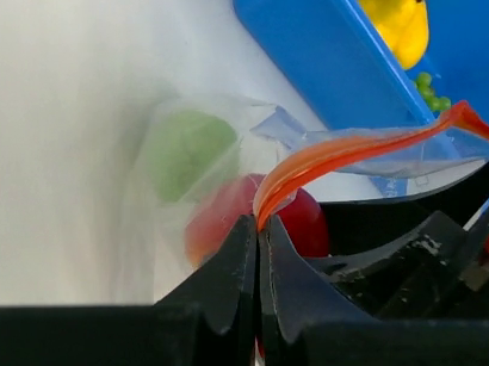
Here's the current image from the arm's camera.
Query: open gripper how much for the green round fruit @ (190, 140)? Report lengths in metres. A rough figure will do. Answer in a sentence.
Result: A gripper closing on the green round fruit @ (190, 140) needs an opening of about 0.06 m.
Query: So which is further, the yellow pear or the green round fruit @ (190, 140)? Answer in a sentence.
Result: Measured from the camera, the farther of the yellow pear and the green round fruit @ (190, 140) is the yellow pear.
